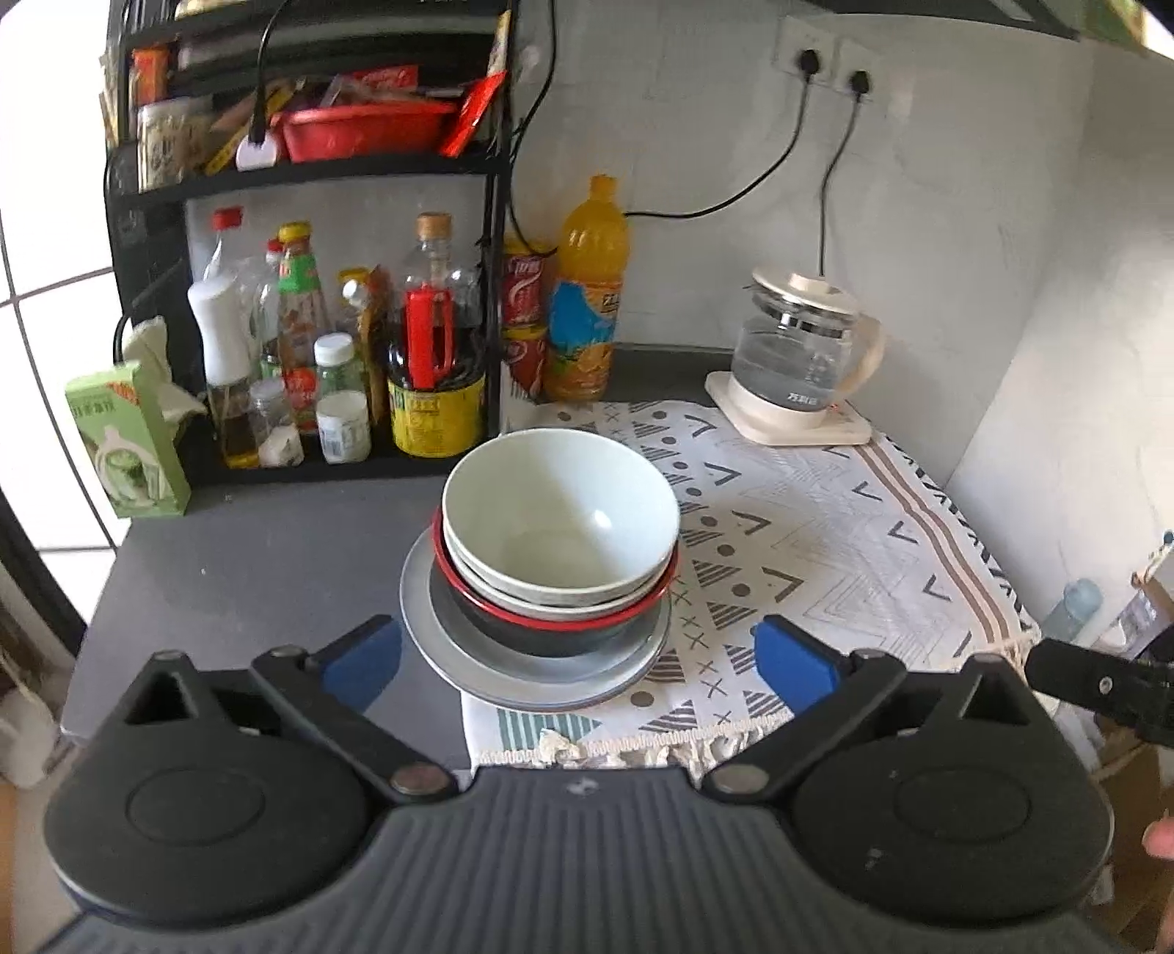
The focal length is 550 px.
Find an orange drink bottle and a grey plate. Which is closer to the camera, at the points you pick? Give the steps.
Orange drink bottle: at (587, 293), depth ≈ 58.9 cm
Grey plate: at (439, 624), depth ≈ 36.0 cm
Comparison: 36.0 < 58.9
Closer to the camera: grey plate
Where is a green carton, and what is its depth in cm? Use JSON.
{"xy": [124, 439], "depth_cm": 38.4}
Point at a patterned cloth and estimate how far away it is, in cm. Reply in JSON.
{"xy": [821, 529], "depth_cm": 55.7}
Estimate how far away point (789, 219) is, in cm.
65.8
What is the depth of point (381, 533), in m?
0.49
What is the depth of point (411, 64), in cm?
42.7
